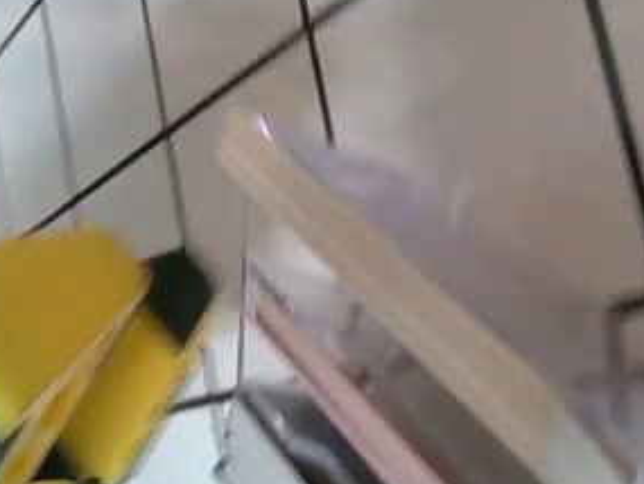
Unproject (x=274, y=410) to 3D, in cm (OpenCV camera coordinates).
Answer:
(-0.9, 3.6, 19.7)

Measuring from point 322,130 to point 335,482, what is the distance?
11.6cm

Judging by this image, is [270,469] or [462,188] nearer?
[270,469]

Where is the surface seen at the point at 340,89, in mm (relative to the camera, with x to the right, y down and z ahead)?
(6, -44, 256)

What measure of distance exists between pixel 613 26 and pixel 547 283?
0.059 m

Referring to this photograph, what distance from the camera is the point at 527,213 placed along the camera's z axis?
201mm

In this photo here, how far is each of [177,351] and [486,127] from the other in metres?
0.098

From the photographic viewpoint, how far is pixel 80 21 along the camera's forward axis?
406 millimetres

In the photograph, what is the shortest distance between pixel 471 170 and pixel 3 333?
0.363ft

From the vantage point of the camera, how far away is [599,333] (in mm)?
186

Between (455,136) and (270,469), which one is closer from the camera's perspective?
(270,469)

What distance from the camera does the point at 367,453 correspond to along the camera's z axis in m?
0.158

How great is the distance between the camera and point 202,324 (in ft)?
0.790

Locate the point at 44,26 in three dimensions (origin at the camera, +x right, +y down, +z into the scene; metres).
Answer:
(-0.129, -0.102, 0.442)

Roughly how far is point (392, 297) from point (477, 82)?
0.089 m

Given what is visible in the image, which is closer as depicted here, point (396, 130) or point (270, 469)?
point (270, 469)

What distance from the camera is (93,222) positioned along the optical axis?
41.3 centimetres

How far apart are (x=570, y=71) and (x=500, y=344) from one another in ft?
0.277

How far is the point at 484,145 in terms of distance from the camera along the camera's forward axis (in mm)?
211

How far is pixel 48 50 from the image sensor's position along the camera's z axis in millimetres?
439

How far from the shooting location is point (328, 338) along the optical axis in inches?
6.70
